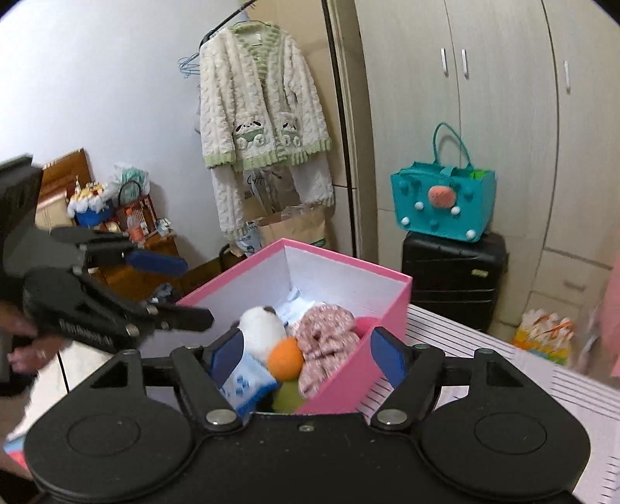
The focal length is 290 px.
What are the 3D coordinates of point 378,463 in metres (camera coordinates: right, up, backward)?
(0.013, -0.035, -0.043)

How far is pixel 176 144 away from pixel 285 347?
1.516 metres

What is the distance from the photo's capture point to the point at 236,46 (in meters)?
0.863

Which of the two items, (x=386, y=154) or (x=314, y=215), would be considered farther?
(x=314, y=215)

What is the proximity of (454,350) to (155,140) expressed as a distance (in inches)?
64.14

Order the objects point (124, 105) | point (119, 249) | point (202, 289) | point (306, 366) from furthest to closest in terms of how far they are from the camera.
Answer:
1. point (124, 105)
2. point (202, 289)
3. point (306, 366)
4. point (119, 249)

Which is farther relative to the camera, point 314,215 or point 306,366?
point 314,215

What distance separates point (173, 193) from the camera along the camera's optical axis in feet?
4.908

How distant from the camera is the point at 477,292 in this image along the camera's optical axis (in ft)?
2.625

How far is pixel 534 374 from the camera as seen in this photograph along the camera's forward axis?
27.0 centimetres

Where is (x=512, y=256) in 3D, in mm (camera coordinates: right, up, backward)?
(751, 50, -857)

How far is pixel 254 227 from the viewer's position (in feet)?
4.847

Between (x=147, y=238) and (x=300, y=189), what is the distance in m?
0.779

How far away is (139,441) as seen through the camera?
44 mm

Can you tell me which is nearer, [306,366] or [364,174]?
[306,366]

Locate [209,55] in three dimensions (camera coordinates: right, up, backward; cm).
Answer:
(-37.1, 82.9, -84.6)

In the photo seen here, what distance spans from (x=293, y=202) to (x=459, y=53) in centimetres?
115.7

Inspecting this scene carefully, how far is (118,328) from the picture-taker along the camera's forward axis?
0.132 meters

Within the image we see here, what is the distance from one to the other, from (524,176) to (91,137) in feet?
6.198

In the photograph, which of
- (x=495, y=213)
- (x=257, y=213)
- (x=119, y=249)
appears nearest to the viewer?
(x=119, y=249)

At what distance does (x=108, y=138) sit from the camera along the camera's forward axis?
113.3 centimetres

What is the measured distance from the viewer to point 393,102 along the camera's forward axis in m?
0.885
